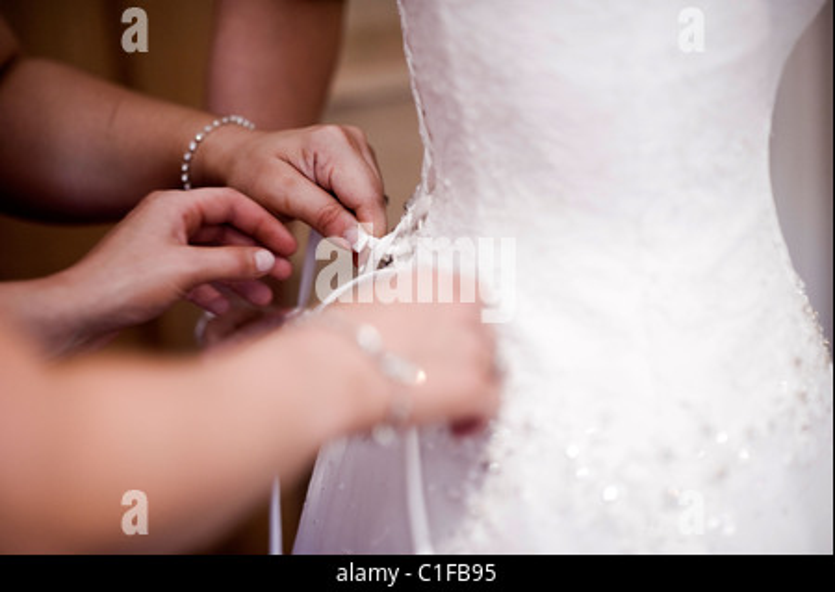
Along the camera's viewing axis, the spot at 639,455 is 65.6 cm out.
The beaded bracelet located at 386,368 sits 61.0 cm from the camera.
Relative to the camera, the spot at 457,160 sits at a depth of 71.4 cm.
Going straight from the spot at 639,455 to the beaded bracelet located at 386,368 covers 14.1 cm.
